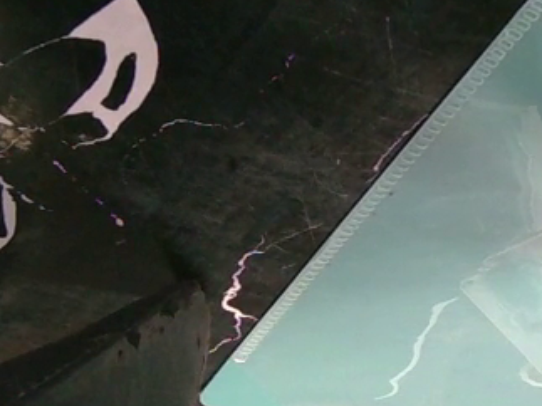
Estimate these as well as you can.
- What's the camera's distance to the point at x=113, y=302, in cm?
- 15.6 centimeters
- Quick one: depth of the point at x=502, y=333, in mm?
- 179 millimeters
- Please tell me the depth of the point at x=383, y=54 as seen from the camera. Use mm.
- 109 millimeters
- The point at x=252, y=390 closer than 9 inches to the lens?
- yes
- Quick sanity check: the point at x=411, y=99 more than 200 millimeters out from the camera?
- no
